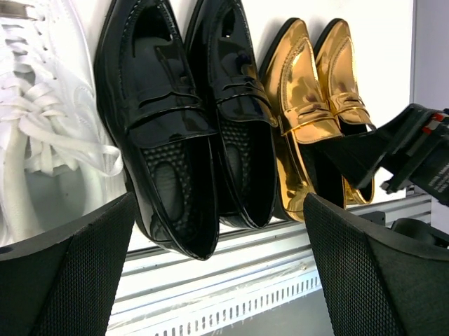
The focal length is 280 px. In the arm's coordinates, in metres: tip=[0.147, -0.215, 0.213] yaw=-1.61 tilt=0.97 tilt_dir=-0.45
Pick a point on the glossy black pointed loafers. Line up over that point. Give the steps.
Glossy black pointed loafers: pixel (169, 140)
Spot straight below the gripper: (152, 186)
Gap right in the picture ≈ 0.011 m
Gap up in the picture ≈ 0.042 m
Picture right, in the arm's axes = (cos(yaw), sin(yaw)) = (cos(-1.61), sin(-1.61)) = (-0.039, -0.999)
Picture up, in the arm's axes = (-sin(yaw), cos(yaw)) = (0.999, -0.039)
Move = gap right × picture right + gap up × picture up = 0.011 × (-0.039, -0.999) + 0.042 × (0.999, -0.039) = (0.042, -0.013) m
Target = tip + move = (0.147, -0.215) + (0.042, -0.013) = (0.189, -0.228) m
Distance to move = √(0.042² + (-0.013)²) = 0.044 m
Already lined up (within 0.02 m)? 0.044 ≥ 0.02, so no
